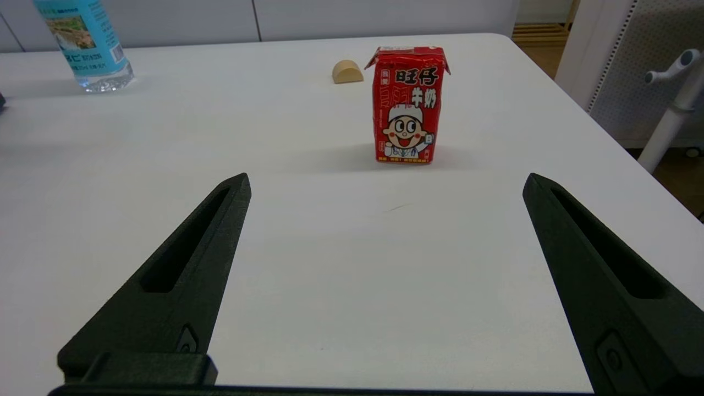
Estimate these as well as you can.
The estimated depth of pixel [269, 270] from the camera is 11 in.
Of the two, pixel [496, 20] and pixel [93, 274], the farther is pixel [496, 20].
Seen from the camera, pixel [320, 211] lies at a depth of 13 in.
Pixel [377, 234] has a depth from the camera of 12 in.
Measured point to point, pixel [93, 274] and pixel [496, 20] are 28 in apart.
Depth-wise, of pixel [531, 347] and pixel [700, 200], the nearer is pixel [531, 347].
